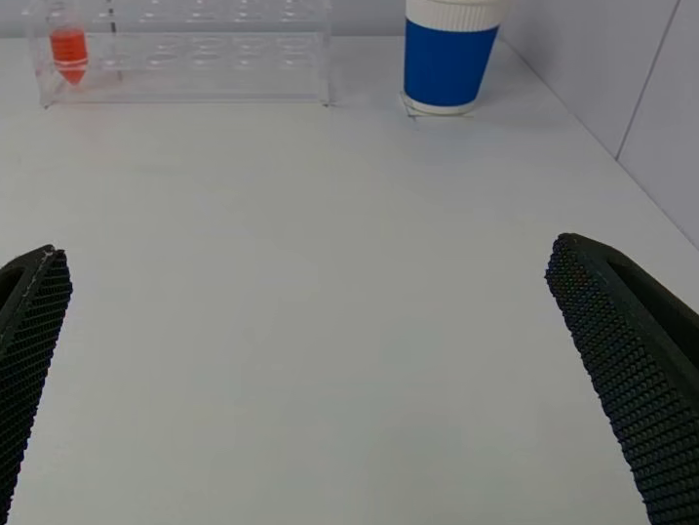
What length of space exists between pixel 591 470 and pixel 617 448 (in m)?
0.018

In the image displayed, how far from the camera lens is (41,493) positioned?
0.738ft

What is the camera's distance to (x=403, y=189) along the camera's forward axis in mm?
426

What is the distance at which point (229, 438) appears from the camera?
0.255 m

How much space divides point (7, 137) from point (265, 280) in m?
0.260

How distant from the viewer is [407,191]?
425 millimetres

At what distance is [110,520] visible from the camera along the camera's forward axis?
22.0 centimetres

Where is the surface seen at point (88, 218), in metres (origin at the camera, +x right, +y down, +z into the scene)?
(-0.161, -0.028, 0.373)

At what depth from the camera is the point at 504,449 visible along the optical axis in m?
0.266

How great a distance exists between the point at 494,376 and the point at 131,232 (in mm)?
217

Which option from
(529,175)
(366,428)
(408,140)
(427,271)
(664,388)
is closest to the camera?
(664,388)

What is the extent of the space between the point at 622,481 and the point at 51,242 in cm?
30.8

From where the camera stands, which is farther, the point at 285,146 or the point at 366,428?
the point at 285,146

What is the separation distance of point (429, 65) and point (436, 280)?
0.701 ft

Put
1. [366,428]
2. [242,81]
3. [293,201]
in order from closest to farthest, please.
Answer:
1. [366,428]
2. [293,201]
3. [242,81]

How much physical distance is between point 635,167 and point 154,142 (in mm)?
335

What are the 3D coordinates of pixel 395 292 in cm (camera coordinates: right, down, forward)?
(2.3, 1.6, 34.2)

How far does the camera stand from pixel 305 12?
66.7 centimetres

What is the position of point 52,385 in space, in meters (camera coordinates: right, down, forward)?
(-0.133, 0.055, 0.267)

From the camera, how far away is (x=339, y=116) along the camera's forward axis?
0.512 metres

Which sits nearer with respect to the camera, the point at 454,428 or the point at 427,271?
the point at 454,428

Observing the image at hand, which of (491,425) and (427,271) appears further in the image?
(427,271)

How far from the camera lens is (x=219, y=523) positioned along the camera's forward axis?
0.225m
